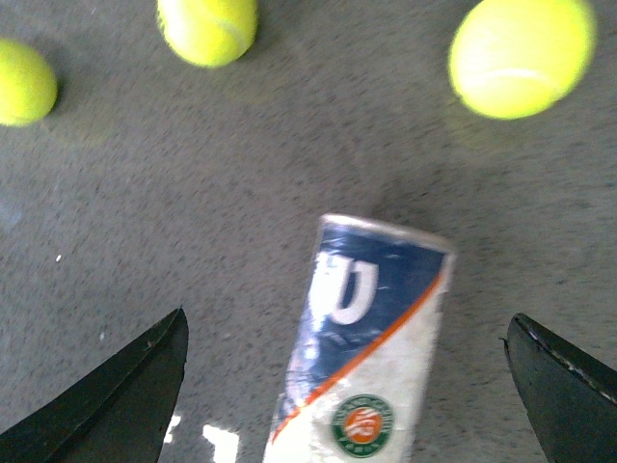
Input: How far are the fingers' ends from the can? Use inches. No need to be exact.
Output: 3
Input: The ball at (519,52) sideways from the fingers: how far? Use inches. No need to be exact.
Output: 4 right
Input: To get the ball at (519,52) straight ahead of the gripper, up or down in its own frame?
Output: up
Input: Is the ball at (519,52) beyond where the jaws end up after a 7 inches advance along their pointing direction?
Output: no
